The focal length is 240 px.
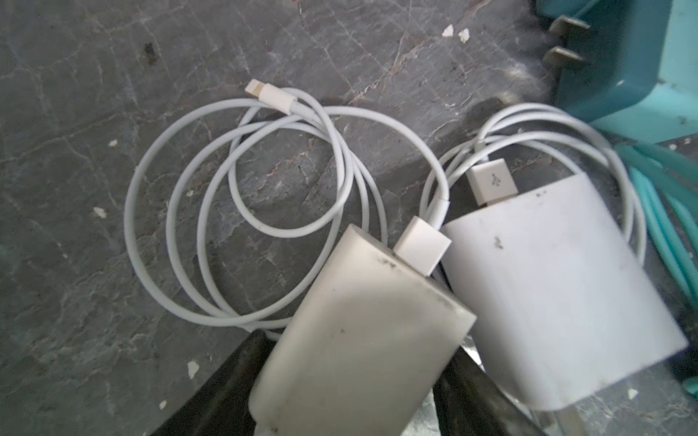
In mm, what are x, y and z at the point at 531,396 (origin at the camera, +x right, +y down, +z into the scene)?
(49, 48, 66)

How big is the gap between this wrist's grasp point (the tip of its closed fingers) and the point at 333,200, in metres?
0.054

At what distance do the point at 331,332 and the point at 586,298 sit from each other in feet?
0.239

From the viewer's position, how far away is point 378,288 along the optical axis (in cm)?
6.9

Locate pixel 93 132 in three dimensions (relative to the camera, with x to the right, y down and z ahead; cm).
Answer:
(-10.5, -2.8, 10.0)

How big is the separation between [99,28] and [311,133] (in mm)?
99

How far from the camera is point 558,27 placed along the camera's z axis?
0.326 ft

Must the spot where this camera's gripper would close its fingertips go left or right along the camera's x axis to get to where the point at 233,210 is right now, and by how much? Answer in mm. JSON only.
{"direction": "left", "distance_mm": 47}

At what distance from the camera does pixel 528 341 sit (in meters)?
0.067

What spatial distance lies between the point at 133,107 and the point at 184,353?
0.315 feet

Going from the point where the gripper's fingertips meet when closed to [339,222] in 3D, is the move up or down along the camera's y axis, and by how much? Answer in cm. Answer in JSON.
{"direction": "up", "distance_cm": 4.5}

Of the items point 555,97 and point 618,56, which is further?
point 555,97

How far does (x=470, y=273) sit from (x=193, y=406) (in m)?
0.083

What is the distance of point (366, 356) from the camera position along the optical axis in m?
0.069

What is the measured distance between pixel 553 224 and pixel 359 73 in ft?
0.289

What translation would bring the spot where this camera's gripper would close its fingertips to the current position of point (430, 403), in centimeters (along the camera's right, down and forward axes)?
(3.3, 2.3, 0.4)

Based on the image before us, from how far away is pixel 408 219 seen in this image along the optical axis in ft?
0.336

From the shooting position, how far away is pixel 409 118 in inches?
4.14

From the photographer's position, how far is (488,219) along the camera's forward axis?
0.241ft

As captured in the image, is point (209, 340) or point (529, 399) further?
point (209, 340)

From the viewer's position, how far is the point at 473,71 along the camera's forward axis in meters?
0.107

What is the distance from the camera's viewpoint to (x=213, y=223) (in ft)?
0.326

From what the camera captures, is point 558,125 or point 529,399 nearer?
point 529,399

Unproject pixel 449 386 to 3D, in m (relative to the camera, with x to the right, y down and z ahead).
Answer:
(0.031, 0.052, 0.076)

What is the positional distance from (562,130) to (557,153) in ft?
0.039
